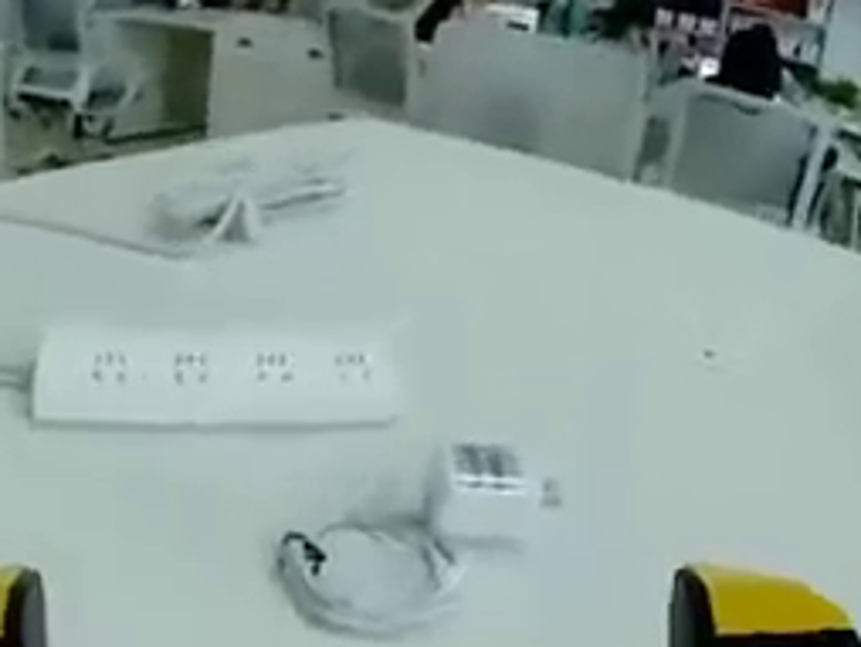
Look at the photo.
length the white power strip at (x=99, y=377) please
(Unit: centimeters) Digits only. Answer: 20.3
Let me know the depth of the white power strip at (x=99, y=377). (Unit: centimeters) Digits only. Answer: 36.9
